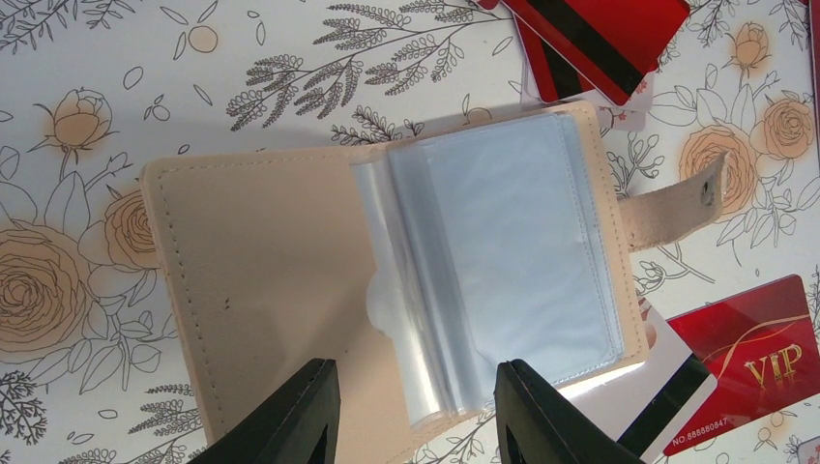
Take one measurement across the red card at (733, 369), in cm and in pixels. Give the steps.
Physical span ≈ 5.4 cm
Edges: (710, 306), (752, 420)
Span in pixels = √((752 - 710)² + (420 - 306)²) = 121 px
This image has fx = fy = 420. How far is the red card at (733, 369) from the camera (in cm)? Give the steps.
Depth = focal length · physical span / span in pixels = 420 · 5.4 / 121 = 18.7 cm
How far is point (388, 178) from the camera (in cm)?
14.5
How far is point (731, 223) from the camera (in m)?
0.176
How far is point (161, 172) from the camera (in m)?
0.128
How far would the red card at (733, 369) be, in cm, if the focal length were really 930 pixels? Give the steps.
Depth = focal length · physical span / span in pixels = 930 · 5.4 / 121 = 41.5 cm
